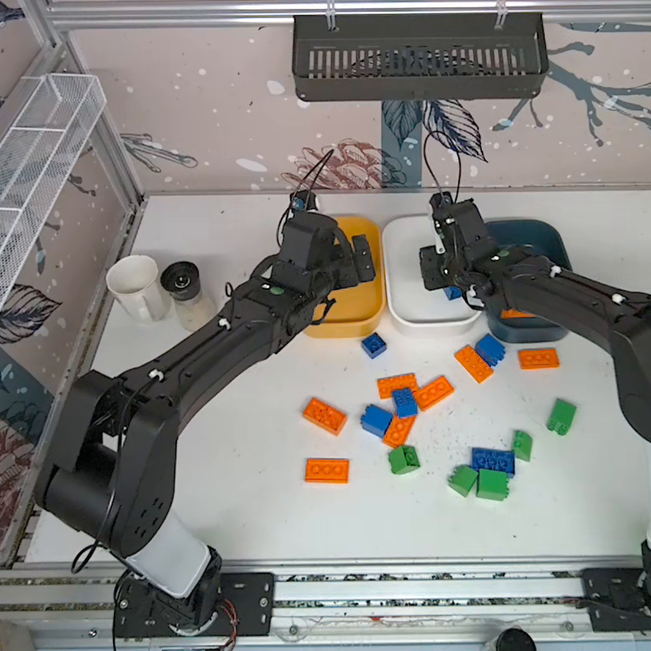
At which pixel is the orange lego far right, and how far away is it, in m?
(528, 359), 0.972 m
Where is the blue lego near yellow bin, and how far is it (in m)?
(374, 344), 0.979 m
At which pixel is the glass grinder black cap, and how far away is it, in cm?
(182, 277), 95.1 cm
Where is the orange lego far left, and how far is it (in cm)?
(324, 415), 90.5 cm
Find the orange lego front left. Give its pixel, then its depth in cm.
(322, 470), 85.3 cm
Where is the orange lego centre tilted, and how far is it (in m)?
(400, 428), 0.895 m
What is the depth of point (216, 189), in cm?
127.4
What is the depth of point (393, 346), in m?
0.995
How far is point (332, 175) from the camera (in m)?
1.252
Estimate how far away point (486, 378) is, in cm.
95.7
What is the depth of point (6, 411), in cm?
86.7
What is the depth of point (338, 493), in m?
0.843
